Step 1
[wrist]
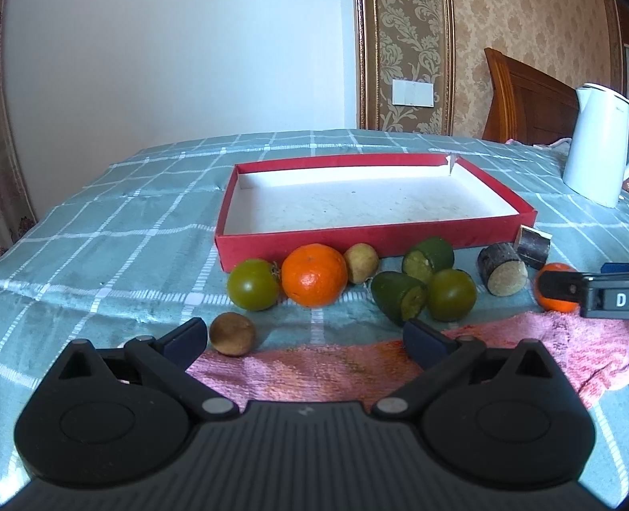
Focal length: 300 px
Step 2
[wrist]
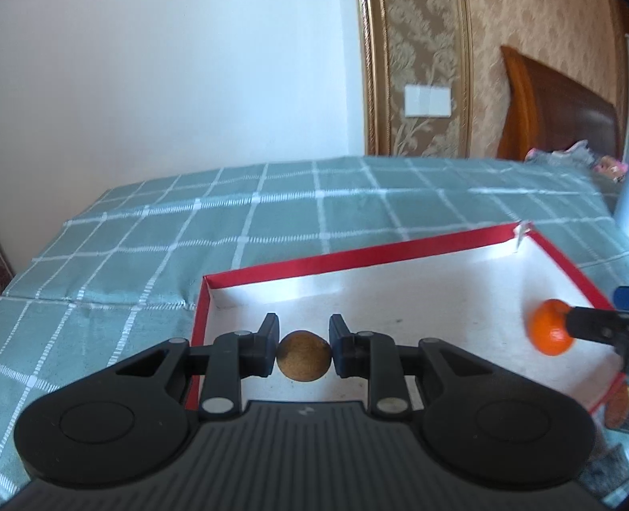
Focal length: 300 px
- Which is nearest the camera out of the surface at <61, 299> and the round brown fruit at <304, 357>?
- The round brown fruit at <304, 357>.
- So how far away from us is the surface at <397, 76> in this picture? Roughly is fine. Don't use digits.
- Twenty-six inches.
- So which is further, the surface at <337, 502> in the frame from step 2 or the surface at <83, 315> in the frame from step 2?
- The surface at <83, 315> in the frame from step 2.
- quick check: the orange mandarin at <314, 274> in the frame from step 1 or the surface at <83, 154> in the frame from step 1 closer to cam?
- The orange mandarin at <314, 274> in the frame from step 1.
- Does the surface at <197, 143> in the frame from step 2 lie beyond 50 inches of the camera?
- No.
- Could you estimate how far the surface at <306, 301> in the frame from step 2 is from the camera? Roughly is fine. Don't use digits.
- Nine inches.
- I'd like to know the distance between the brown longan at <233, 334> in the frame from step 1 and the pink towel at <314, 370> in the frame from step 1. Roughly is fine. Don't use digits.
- Two inches.
